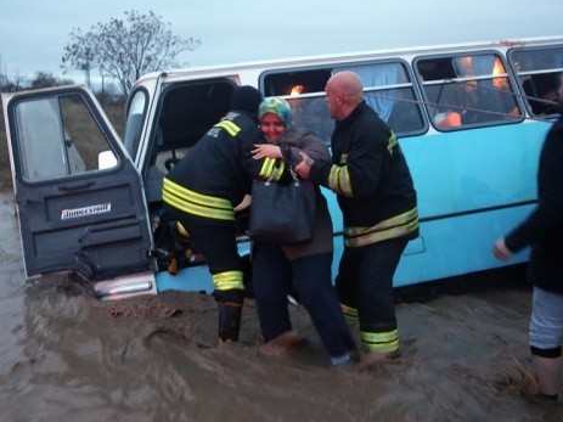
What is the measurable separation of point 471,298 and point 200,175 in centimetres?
306

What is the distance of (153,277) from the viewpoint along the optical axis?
4697mm

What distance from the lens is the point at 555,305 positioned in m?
3.25

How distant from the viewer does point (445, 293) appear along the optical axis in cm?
580

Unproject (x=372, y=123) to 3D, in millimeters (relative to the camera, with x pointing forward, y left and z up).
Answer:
(3660, -531, 514)

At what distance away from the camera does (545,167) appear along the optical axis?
3.11 m

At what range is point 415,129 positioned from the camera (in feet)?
18.4

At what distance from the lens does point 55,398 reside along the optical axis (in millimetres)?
3287

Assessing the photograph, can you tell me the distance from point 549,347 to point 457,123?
2.83 metres

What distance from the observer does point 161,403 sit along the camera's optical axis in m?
3.24

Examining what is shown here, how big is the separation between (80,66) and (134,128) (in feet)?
45.0

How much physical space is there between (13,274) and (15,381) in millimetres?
2948

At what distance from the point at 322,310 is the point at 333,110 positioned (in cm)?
121

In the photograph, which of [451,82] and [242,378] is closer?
[242,378]

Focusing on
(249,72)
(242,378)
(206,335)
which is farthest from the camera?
(249,72)

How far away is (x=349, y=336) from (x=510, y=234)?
1.19 metres

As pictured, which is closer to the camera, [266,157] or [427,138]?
[266,157]

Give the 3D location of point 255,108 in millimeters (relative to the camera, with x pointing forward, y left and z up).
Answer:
(4066, 170, 674)

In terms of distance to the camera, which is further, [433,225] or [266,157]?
[433,225]

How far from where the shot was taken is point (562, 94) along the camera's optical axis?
10.5 feet

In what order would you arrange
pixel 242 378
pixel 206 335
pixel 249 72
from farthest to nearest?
pixel 249 72
pixel 206 335
pixel 242 378

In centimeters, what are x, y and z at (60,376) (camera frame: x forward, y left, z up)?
(354, 129, -96)

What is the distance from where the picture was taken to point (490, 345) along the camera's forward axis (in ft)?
15.2
